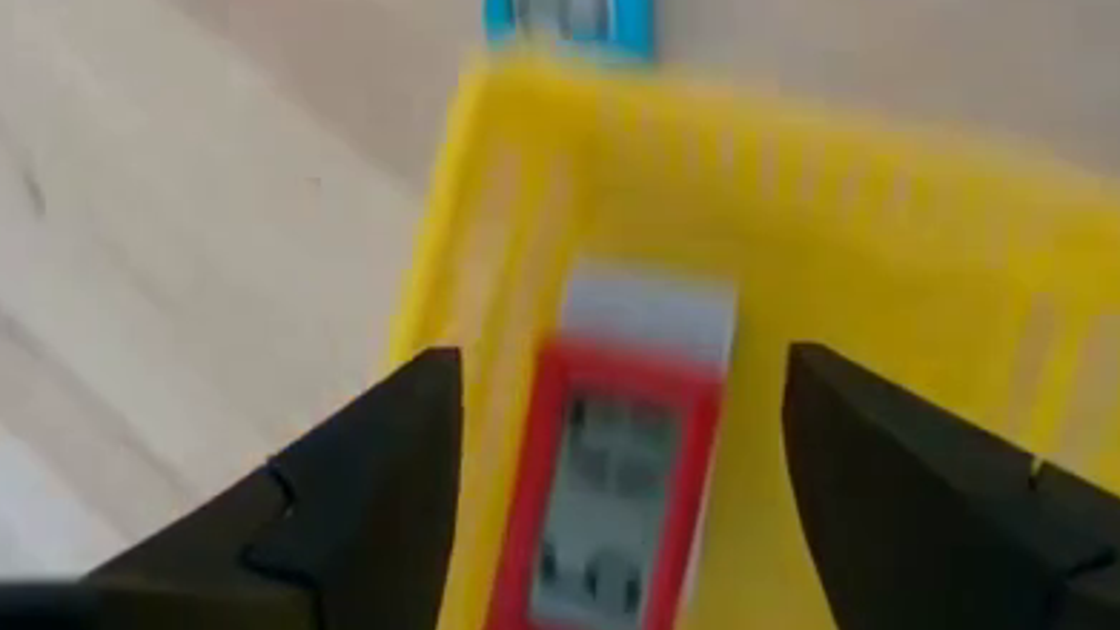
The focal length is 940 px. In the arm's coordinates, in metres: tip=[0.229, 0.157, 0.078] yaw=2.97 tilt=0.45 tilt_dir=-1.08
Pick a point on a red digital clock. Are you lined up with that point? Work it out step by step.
Red digital clock: pixel (623, 410)
Where the gripper would land: (710, 323)
Error right in the image ≈ -0.014 m
Error up in the image ≈ -0.015 m
Image right, in the arm's axes = (cos(yaw), sin(yaw)) = (cos(2.97), sin(2.97)) = (-0.985, 0.171)
Image up, in the arm's axes = (-sin(yaw), cos(yaw)) = (-0.171, -0.985)
Move = error right × image right + error up × image up = -0.014 × (-0.985, 0.171) + (-0.015) × (-0.171, -0.985) = (0.016, 0.012) m
Target = tip + move = (0.229, 0.157) + (0.016, 0.012) = (0.245, 0.169) m
Length of the move = √(0.016² + 0.012²) = 0.02000 m
Lined up (within 0.02 m)? 0.02000 ≥ 0.02, so no
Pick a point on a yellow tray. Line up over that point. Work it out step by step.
Yellow tray: pixel (846, 230)
Where the gripper would land: (710, 323)
Error right in the image ≈ 0.025 m
Error up in the image ≈ 0.018 m
Image right, in the arm's axes = (cos(yaw), sin(yaw)) = (cos(2.97), sin(2.97)) = (-0.985, 0.171)
Image up, in the arm's axes = (-sin(yaw), cos(yaw)) = (-0.171, -0.985)
Move = error right × image right + error up × image up = 0.025 × (-0.985, 0.171) + 0.018 × (-0.171, -0.985) = (-0.028, -0.013) m
Target = tip + move = (0.229, 0.157) + (-0.028, -0.013) = (0.201, 0.144) m
Length of the move = √((-0.028)² + (-0.013)²) = 0.031 m
Lined up before the move (within 0.02 m)? 0.031 ≥ 0.02, so no
